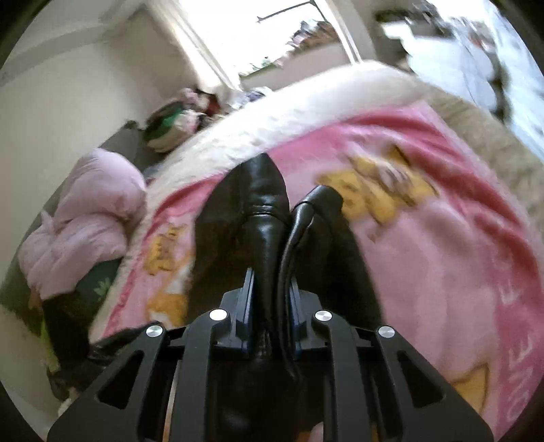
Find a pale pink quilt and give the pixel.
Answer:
(85, 221)

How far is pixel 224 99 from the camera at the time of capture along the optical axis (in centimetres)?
215.6

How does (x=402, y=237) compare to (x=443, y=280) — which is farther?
(x=402, y=237)

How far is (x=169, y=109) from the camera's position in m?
1.691

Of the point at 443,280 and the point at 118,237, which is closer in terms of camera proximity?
the point at 443,280

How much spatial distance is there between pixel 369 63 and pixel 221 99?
1.790 meters

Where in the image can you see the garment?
[268,211]

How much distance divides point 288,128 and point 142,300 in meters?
0.715

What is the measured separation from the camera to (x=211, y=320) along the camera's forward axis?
69 mm

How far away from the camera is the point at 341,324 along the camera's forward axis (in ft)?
0.215

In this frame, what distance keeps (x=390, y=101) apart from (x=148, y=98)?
291.5cm

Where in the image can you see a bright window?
[272, 34]

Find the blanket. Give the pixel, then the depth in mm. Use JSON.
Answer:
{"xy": [442, 245], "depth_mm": 189}

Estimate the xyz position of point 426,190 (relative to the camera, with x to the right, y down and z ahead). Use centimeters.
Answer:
(23.1, -4.8, 24.4)

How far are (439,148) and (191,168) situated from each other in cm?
104.0

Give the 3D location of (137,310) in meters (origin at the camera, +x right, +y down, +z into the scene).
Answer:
(-0.350, 0.230, 0.433)

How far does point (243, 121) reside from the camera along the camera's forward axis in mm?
1128

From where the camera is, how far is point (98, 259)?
62.9 centimetres

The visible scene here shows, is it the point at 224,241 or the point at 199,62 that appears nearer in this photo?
the point at 224,241

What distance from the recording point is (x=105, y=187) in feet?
2.261

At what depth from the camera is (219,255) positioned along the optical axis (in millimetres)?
159
